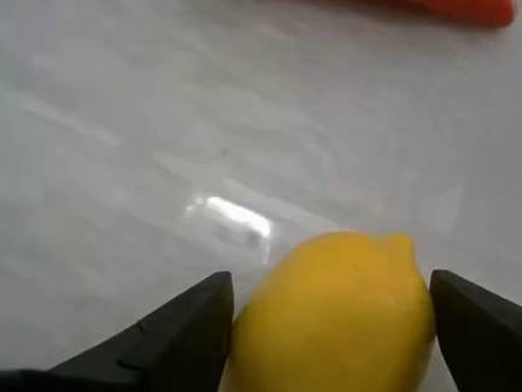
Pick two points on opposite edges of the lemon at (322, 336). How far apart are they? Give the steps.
Physical span ~ 5.0 cm
Edges: (233, 336), (434, 336)
Span in pixels = 434 - 233 = 201 px
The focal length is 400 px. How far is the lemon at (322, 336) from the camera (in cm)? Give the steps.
Depth = focal length * physical span / span in pixels = 400 * 5.0 / 201 = 10.0 cm
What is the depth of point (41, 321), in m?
0.125
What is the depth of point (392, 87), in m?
0.142
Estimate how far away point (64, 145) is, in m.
0.137
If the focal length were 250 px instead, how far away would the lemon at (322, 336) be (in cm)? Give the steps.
Depth = focal length * physical span / span in pixels = 250 * 5.0 / 201 = 6.2 cm
